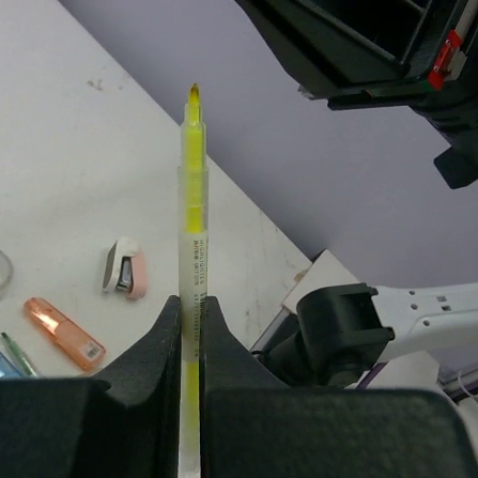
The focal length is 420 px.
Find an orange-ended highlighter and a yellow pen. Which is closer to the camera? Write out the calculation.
Orange-ended highlighter: pixel (77, 344), depth ≈ 37.2 cm
Yellow pen: pixel (194, 168), depth ≈ 12.4 cm
Compare the depths: 12.4 < 37.2
Closer: yellow pen
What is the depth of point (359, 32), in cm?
14.7
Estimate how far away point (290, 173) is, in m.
0.700
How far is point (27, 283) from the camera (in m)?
0.394
